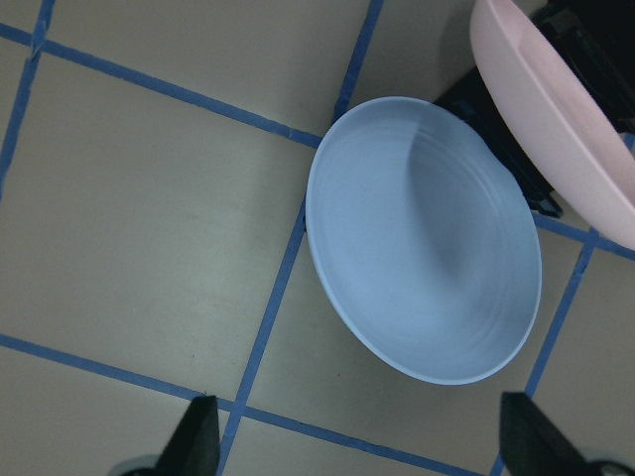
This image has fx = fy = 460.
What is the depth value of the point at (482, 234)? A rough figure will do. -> ~0.36 m
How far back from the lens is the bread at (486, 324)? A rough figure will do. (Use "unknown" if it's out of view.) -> unknown
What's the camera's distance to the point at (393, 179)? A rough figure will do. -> ~0.34 m
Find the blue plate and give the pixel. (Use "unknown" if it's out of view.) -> (427, 238)
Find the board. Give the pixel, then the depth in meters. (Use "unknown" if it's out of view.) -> unknown
